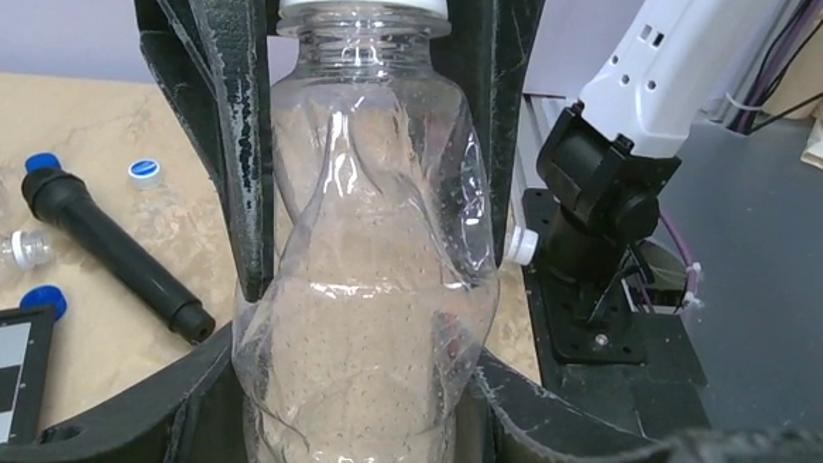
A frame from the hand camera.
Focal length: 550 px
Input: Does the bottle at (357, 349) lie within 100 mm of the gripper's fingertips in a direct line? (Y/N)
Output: Y.
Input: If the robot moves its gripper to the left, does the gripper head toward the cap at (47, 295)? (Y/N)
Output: Y.
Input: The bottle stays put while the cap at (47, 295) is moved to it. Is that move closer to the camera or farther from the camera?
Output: closer
